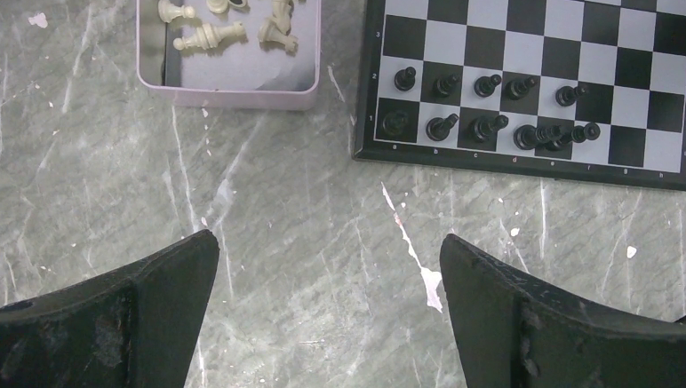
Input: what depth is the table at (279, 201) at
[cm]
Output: 29.6
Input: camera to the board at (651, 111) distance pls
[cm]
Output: 30.8
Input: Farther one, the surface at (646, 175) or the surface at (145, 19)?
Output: surface at (646, 175)
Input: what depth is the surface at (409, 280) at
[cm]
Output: 30.6
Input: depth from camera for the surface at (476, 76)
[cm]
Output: 29.3
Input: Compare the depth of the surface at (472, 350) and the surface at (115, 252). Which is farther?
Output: surface at (115, 252)
